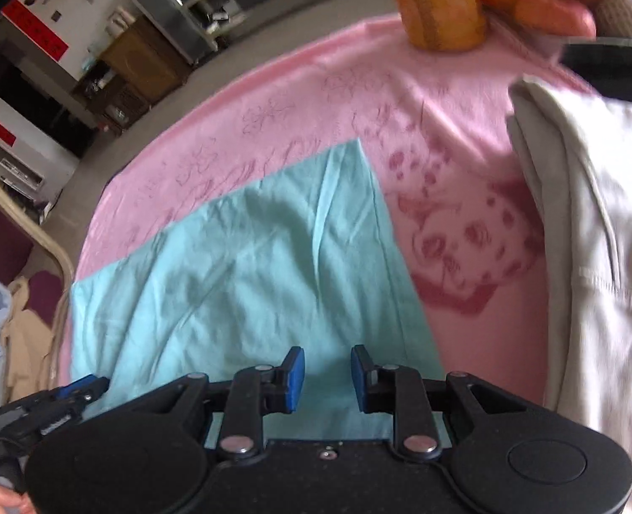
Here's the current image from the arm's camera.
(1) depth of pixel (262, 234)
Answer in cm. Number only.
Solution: 22.1
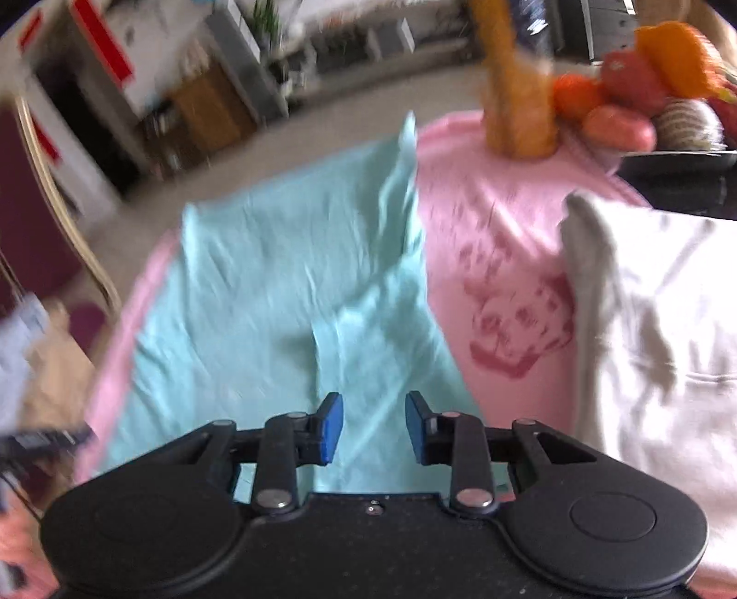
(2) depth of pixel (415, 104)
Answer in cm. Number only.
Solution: 139.6
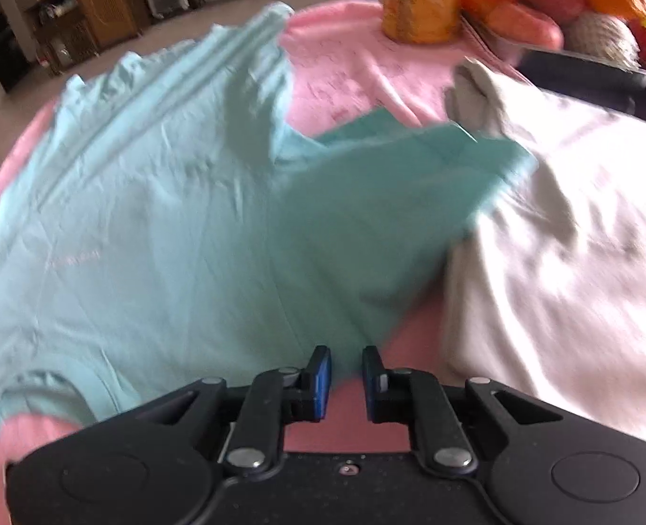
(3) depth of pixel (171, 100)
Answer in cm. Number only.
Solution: 30.0
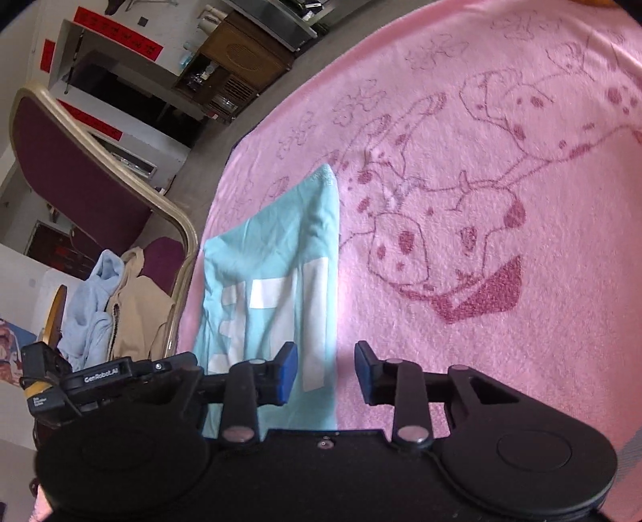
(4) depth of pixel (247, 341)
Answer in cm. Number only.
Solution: 23.2
